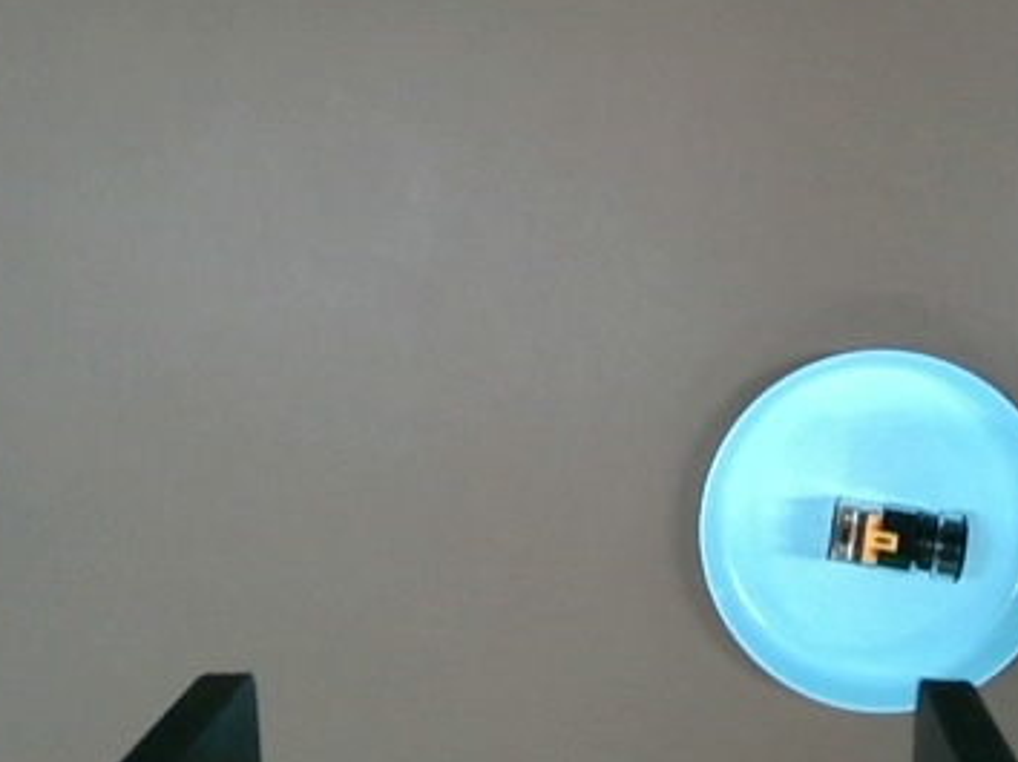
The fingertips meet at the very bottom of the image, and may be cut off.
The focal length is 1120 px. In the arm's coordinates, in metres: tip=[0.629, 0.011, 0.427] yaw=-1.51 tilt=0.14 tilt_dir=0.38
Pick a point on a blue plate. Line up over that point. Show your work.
Blue plate: at (867, 424)
Where the gripper would land: (676, 474)
Gap right in the picture ≈ 0.101 m
Gap up in the picture ≈ 0.025 m
Picture right, in the arm's axes = (cos(yaw), sin(yaw)) = (cos(-1.51), sin(-1.51)) = (0.061, -0.998)
Picture up, in the arm's axes = (-sin(yaw), cos(yaw)) = (0.998, 0.061)
Move = gap right × picture right + gap up × picture up = 0.101 × (0.061, -0.998) + 0.025 × (0.998, 0.061) = (0.031, -0.099) m
Target = tip + move = (0.629, 0.011) + (0.031, -0.099) = (0.660, -0.088) m
Distance to move = √(0.031² + (-0.099)²) = 0.104 m
Lined up already (within 0.02 m)? 0.104 ≥ 0.02, so no
